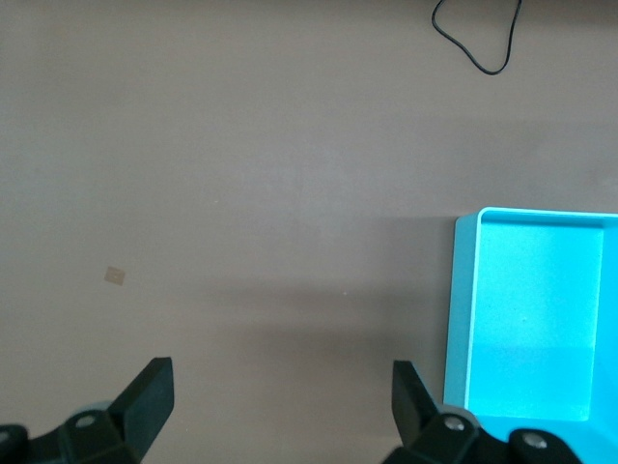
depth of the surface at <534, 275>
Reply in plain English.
I'd estimate 22.0 inches.

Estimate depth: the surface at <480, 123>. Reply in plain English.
Maybe 21.9 inches.

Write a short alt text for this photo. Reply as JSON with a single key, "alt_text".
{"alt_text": "Top-down view of a plain surface with an open container at the right, a thin dark cord at the top and two black gripper fingers at the bottom."}

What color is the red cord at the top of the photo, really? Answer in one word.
Black

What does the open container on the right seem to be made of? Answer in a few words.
Smooth, glossy plastic

